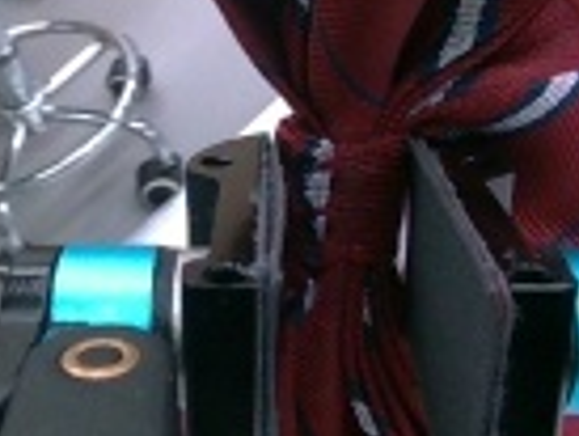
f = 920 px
Determine whether the point at (x=52, y=400) is located at a distance greater than 8.1 cm from the camera. Format: JSON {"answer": false}
Which sits further from the lens, the point at (x=344, y=192) or the point at (x=35, y=31)? Format: JSON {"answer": "point at (x=35, y=31)"}
Which object lies further away from the lens, the point at (x=82, y=374) or the point at (x=90, y=69)? Format: JSON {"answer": "point at (x=90, y=69)"}
How far is the point at (x=82, y=374) from the point at (x=183, y=10) in centimetres? Format: JSON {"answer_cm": 142.5}
Tell me the distance between the camera and the point at (x=428, y=387). (in centimetres) Format: JSON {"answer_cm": 9.1}
Estimate the true distance between the point at (x=52, y=400) and the point at (x=35, y=31). (in centimetres) Format: JSON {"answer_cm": 128.4}
What distance is the point at (x=183, y=10) from the camera at in centimetres? Format: JSON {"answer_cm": 144.2}
How far is the point at (x=90, y=69) from the point at (x=344, y=192) in centimetres? Format: JSON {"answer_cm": 124.8}
